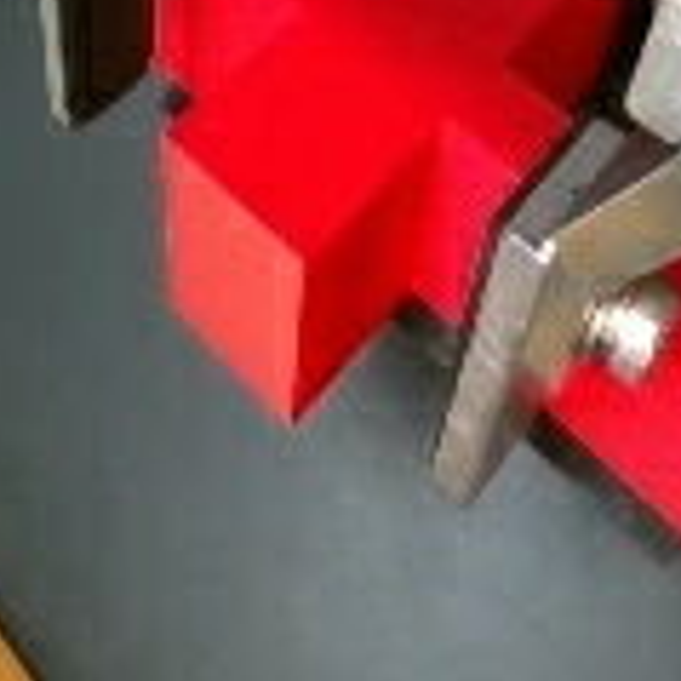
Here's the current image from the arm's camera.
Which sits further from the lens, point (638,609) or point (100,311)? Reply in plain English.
Point (100,311), I'd say.
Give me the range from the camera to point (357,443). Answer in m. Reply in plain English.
Estimated at 0.224 meters.
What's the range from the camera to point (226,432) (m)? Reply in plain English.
Somewhere near 0.235 meters.
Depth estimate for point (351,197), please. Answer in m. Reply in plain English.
Close to 0.137 meters.
